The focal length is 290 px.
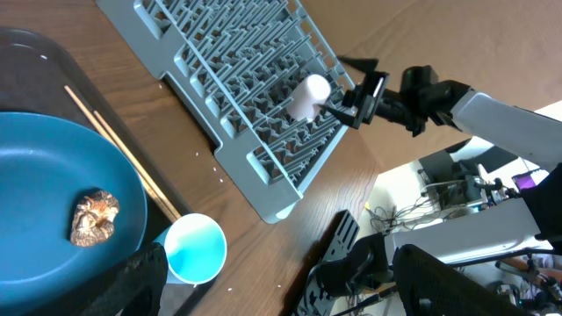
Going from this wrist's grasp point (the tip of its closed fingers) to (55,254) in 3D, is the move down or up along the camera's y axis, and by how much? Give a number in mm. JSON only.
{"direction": "down", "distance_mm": 67}

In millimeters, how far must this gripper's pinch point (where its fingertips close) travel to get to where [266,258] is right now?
420

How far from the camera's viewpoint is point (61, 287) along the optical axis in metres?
0.283

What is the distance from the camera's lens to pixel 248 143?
45.3cm

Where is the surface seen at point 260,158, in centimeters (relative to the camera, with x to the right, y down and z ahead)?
(-3.8, 0.0, 47.2)

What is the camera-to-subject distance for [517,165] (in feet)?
8.695

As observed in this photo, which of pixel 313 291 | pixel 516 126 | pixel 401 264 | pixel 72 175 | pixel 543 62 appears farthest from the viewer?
pixel 543 62

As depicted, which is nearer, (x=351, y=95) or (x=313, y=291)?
(x=313, y=291)

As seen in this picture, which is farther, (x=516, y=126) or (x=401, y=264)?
(x=516, y=126)

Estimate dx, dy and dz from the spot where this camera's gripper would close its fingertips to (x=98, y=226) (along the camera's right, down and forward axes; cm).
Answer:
(-20.3, 4.1, 21.7)

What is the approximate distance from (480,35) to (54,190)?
932 millimetres

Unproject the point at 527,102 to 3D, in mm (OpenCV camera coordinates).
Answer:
(643, -148, 743)

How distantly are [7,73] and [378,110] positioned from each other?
1.775ft

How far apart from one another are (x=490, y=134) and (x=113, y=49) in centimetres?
58.0

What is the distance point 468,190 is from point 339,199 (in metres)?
2.564

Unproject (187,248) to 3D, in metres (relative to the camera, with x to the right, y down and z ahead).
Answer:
(-0.126, 0.119, 0.374)

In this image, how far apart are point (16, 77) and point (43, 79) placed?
0.081 feet

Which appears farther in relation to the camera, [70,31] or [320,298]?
[320,298]

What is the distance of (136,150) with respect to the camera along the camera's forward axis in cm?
39.6

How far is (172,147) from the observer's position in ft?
1.466

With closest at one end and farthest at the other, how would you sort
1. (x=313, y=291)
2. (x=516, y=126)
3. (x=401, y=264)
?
(x=401, y=264), (x=516, y=126), (x=313, y=291)

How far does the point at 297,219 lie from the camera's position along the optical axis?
584 mm

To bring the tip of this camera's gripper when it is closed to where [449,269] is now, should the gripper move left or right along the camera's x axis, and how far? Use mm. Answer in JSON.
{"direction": "right", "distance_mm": 45}

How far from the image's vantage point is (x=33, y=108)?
33.1 centimetres

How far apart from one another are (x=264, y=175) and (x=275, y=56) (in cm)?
37.8

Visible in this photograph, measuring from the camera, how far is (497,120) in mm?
405

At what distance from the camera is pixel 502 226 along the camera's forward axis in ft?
1.112
